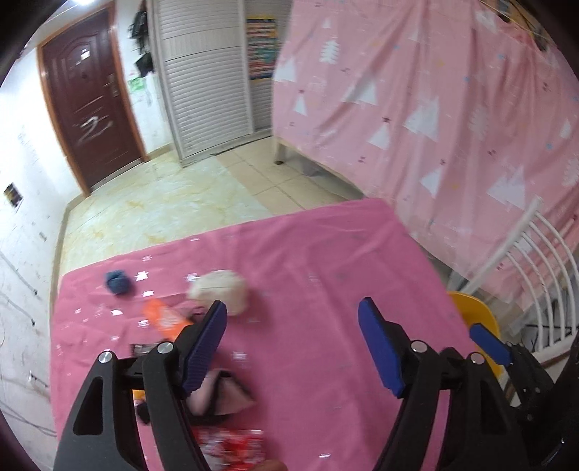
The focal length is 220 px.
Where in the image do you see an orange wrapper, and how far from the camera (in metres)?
[165,321], 0.180 metres

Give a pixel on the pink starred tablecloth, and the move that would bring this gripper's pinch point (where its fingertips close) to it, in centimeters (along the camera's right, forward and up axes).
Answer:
(326, 254), offset (4.4, 14.1, 2.6)

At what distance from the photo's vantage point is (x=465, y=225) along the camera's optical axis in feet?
2.518

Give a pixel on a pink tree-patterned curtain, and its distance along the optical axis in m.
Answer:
[434, 91], 0.631 m

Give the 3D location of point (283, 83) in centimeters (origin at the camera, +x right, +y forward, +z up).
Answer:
(-4.7, 121.1, 111.1)

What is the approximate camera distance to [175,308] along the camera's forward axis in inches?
8.76

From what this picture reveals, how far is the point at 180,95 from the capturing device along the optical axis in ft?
4.369

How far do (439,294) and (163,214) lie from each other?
165.7 centimetres

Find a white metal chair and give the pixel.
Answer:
[510,241]

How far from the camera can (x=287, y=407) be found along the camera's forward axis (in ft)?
0.536

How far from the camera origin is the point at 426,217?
2.936ft

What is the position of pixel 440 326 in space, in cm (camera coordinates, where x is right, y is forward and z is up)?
(17.6, 20.5, -9.4)

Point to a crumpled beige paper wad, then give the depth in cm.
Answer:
[221, 292], 19.5 cm

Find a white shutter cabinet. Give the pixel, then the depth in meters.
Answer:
(206, 76), 1.342 meters

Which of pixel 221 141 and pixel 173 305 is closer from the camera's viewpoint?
pixel 173 305

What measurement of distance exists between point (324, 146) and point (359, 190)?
0.351 metres

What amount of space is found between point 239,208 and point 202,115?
39.41 inches

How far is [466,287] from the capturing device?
0.515 m

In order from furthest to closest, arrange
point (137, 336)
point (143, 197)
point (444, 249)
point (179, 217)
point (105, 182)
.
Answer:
point (105, 182), point (143, 197), point (179, 217), point (444, 249), point (137, 336)

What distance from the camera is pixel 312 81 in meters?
1.061

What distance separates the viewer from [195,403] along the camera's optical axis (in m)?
0.132

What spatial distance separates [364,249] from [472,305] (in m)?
0.324

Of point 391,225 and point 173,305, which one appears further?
point 391,225
